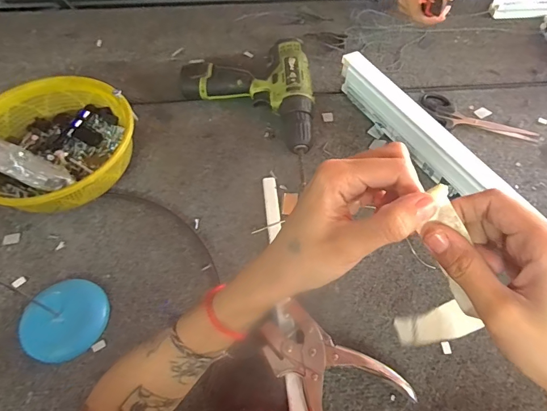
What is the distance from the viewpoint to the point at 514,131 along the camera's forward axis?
53.9cm

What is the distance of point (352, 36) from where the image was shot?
685 millimetres

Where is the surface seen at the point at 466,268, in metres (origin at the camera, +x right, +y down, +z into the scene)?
(0.100, 0.033, 0.191)

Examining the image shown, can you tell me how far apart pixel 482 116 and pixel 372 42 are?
23.2 centimetres

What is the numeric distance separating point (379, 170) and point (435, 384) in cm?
27.8

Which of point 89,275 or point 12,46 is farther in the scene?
point 12,46

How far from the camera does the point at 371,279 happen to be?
1.450ft

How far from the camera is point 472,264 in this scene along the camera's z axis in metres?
0.190

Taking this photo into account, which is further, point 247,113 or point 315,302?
point 247,113

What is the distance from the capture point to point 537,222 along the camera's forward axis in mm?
178

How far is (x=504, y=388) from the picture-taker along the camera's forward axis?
14.43 inches

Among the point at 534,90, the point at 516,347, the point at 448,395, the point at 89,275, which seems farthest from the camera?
the point at 534,90

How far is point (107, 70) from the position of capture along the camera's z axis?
670 millimetres

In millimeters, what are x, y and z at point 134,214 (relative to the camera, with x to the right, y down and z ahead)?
(-169, 12, 511)

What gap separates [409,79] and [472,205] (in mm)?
482

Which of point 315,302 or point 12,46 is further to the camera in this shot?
point 12,46

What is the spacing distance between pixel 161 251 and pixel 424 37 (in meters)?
0.561

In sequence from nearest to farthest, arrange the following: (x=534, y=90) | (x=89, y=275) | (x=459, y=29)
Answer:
(x=89, y=275)
(x=534, y=90)
(x=459, y=29)

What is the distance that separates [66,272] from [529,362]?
462 mm

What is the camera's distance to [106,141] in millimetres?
552

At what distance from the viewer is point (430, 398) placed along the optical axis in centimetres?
36.7

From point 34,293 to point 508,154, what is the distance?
2.021 feet

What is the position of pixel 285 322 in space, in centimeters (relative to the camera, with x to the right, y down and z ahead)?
(1.4, 12.1, 40.4)
